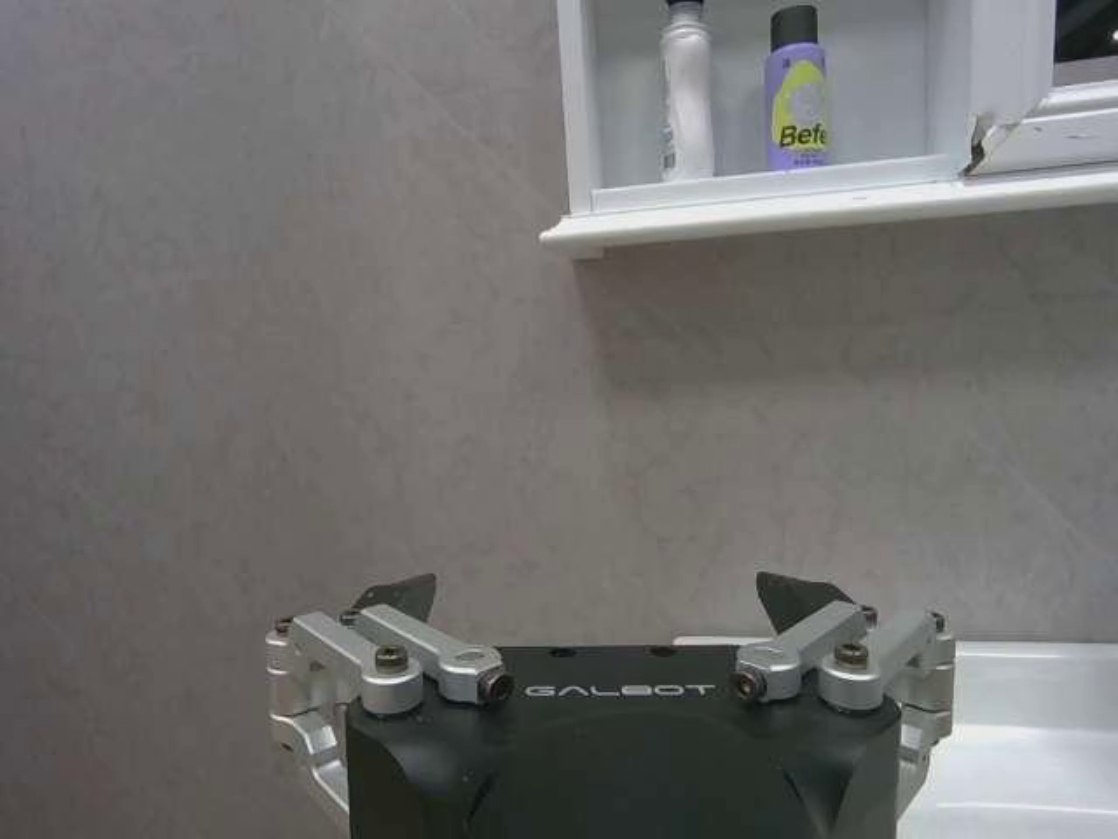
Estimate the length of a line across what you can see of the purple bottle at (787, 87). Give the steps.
Real size ~ 4.3 cm
Opposite edges: (765, 88), (824, 86)
Size in pixels = sqrt((824 - 765)**2 + (88 - 86)**2) = 59 px
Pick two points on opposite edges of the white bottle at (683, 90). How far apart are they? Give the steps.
Real size ~ 3.3 cm
Opposite edges: (668, 90), (710, 90)
Size in pixels = 710 - 668 = 42 px
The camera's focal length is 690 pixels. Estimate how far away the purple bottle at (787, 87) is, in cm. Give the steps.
Distance = focal length * real size / size in pixels = 690 * 4.3 / 59 = 50.3 cm
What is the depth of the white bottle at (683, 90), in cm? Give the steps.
Distance = focal length * real size / size in pixels = 690 * 3.3 / 42 = 54.2 cm
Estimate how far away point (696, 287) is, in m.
0.62
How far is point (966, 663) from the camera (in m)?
0.61
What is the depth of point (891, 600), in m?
0.64
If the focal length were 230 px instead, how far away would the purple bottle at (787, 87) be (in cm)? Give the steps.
Distance = focal length * real size / size in pixels = 230 * 4.3 / 59 = 16.8 cm
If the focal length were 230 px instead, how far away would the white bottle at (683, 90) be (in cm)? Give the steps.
Distance = focal length * real size / size in pixels = 230 * 3.3 / 42 = 18.1 cm
